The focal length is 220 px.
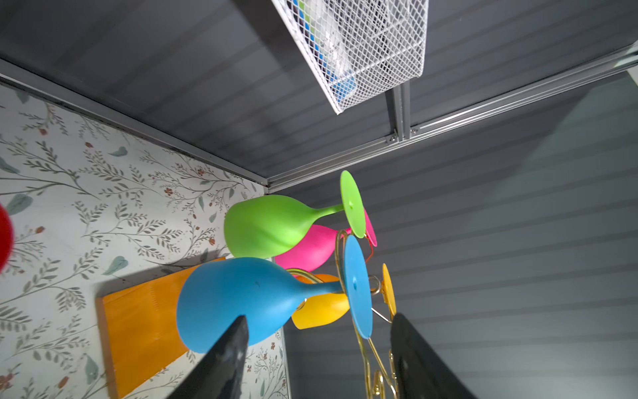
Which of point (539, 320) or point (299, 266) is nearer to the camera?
point (299, 266)

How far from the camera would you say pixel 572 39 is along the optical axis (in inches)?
16.74

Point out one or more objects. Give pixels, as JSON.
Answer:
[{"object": "blue glass", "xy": [242, 297]}]

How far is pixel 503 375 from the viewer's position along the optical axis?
0.49m

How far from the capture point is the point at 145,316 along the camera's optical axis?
321 millimetres

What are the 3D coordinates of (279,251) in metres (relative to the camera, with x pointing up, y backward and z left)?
(-0.062, -0.285, 0.051)

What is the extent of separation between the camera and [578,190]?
49.4 cm

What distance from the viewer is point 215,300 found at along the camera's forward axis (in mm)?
199

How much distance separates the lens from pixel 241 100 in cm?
42.2

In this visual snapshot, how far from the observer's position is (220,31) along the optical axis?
0.985ft

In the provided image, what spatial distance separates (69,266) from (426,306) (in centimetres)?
67.4

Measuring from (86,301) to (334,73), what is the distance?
40.0cm

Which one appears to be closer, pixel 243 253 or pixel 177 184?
pixel 243 253

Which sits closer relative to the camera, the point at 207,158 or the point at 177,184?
the point at 177,184

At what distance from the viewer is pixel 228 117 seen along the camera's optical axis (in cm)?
46.0

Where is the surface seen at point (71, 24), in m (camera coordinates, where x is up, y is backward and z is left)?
(0.193, -0.263, 0.292)

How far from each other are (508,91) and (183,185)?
781 mm

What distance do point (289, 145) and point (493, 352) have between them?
669mm
